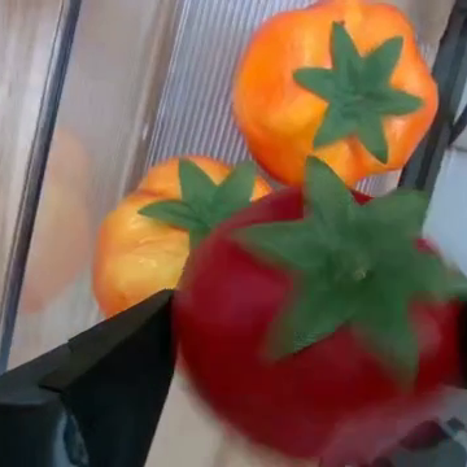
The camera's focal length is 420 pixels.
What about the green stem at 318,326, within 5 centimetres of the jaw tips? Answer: yep
